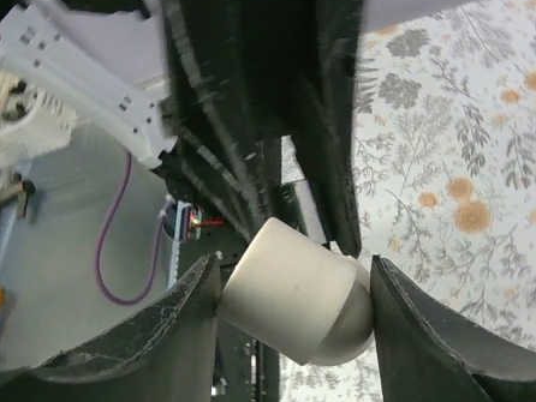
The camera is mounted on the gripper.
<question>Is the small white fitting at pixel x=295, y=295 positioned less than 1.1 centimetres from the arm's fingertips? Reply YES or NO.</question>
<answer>NO</answer>
